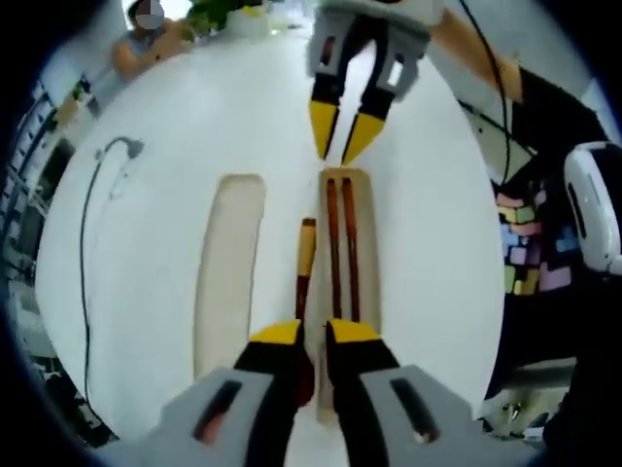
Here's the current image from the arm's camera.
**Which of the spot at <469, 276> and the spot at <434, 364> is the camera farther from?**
the spot at <469, 276>

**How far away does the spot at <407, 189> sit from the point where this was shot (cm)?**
20.8cm

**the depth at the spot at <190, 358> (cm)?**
14.1cm

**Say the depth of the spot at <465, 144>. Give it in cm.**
24.9cm

